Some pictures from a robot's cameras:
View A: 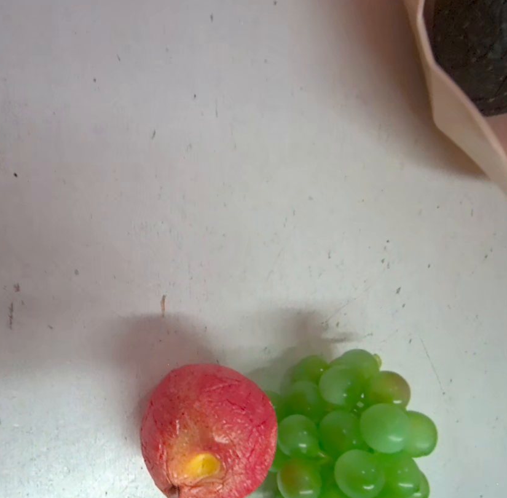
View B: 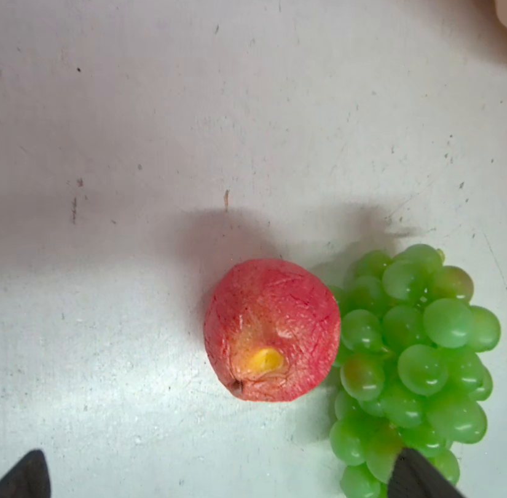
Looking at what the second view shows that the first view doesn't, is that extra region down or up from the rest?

down

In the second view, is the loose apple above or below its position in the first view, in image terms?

above

